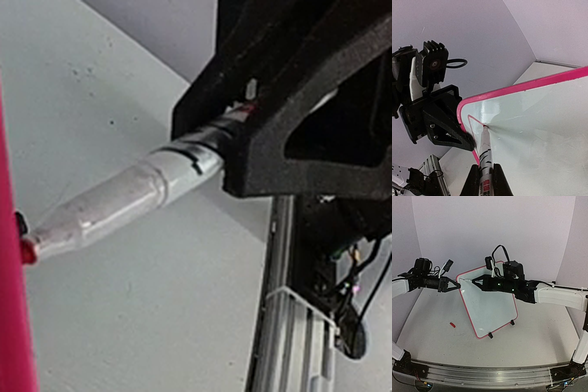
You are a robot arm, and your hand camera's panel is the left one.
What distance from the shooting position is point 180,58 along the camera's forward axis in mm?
816

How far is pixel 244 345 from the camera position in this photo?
1.896 feet

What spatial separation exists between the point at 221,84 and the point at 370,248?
0.780 meters

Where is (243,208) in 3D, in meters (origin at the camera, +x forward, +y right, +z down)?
(0.720, 0.057, 0.015)

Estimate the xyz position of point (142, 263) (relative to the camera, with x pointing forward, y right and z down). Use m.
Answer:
(0.547, -0.049, 0.063)

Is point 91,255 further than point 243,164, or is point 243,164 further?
point 91,255

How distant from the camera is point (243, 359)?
566 mm

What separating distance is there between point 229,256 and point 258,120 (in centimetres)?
52.5

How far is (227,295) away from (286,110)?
49.2cm

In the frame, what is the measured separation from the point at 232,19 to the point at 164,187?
10.4 centimetres

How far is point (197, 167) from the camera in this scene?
0.380 ft

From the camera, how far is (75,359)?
43.7cm

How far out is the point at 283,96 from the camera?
0.127 metres

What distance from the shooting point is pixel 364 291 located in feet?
2.573

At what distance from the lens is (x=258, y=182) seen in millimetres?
128

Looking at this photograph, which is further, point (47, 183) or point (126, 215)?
point (47, 183)

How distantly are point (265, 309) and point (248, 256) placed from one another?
6.4 cm

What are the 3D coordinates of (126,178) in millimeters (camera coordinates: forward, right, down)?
(105, -12, -3)

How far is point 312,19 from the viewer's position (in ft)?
0.504

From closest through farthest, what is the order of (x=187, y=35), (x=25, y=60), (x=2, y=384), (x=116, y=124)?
1. (x=2, y=384)
2. (x=25, y=60)
3. (x=116, y=124)
4. (x=187, y=35)

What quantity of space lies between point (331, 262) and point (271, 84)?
2.124 feet

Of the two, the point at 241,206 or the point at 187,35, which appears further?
the point at 187,35

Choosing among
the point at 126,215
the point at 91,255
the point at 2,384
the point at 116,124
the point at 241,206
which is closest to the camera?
the point at 2,384
